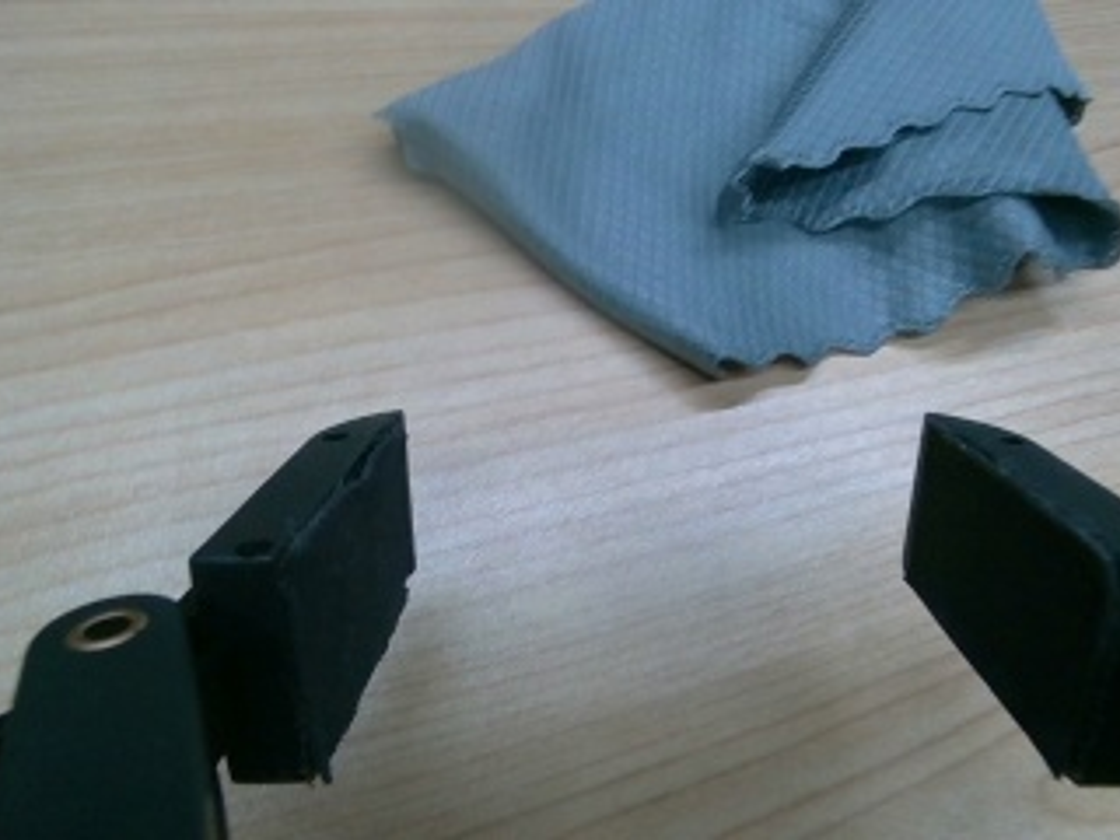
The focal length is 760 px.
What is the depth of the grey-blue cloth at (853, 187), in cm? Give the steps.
Real size ≈ 12.8 cm
Edge pixels: (453, 187), (1104, 187)
Size in the image = 1104 - 453 = 651 px
Distance = focal length × real size / size in the image = 760 × 12.8 / 651 = 14.9 cm
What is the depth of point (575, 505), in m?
0.126
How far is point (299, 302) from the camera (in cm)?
14.3
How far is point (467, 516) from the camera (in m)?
0.123
